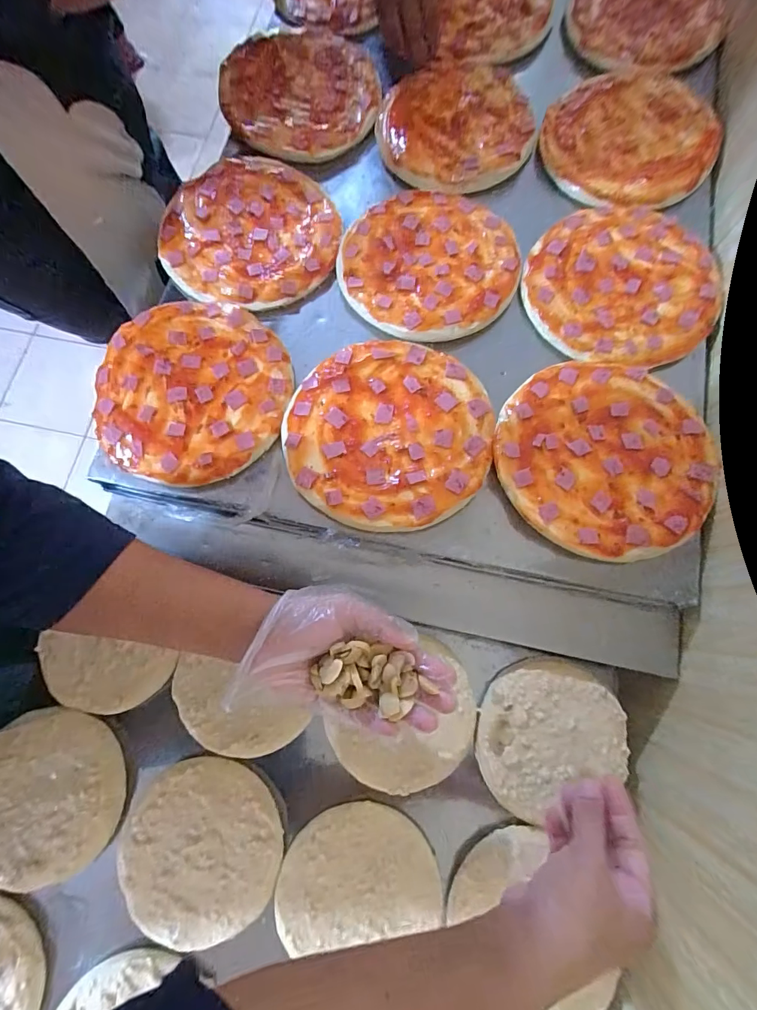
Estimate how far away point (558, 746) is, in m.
0.396
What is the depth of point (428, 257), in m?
0.479
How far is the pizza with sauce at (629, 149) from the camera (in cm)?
52.1
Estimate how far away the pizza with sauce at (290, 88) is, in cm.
55.9
